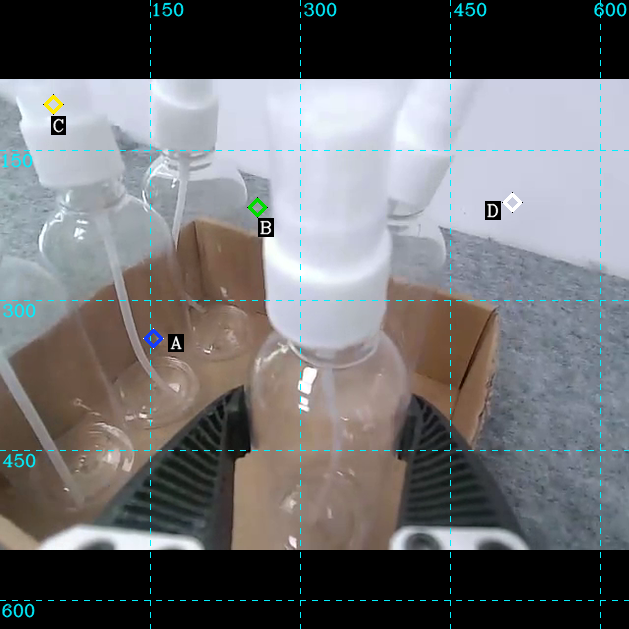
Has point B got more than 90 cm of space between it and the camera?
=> No
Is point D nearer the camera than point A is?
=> No
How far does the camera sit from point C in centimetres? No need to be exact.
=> 12 cm
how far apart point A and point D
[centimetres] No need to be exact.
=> 26 cm
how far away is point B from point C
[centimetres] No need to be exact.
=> 24 cm
